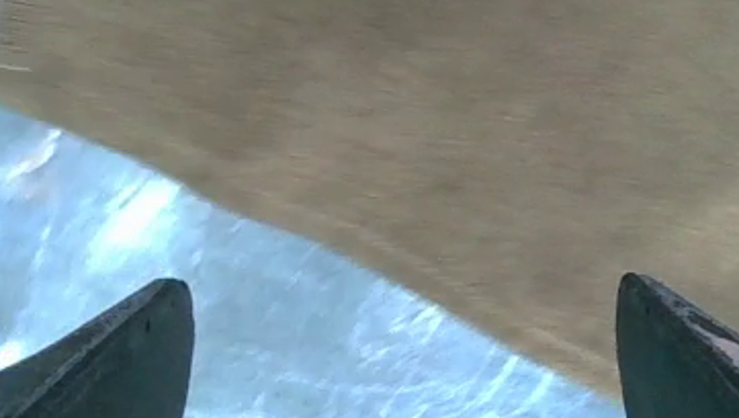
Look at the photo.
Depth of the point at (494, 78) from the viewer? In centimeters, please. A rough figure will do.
approx. 19 cm
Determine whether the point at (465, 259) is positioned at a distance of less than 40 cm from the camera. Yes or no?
yes
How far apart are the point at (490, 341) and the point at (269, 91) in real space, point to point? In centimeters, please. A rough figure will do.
approx. 9 cm
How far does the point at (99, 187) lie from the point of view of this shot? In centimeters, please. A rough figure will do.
approx. 18 cm
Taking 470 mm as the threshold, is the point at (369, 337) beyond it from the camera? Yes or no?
no
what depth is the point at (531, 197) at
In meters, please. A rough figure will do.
approx. 0.21 m
